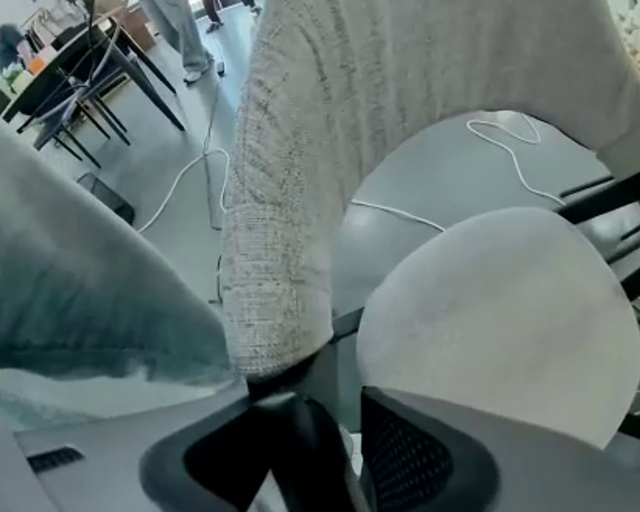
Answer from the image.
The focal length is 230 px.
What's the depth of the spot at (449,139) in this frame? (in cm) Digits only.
88.4
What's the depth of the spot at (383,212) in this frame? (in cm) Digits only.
79.7
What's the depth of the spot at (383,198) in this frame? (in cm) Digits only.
81.6
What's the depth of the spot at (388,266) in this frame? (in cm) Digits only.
72.0
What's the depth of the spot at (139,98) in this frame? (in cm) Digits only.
150.8
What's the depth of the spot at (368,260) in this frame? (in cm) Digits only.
73.9
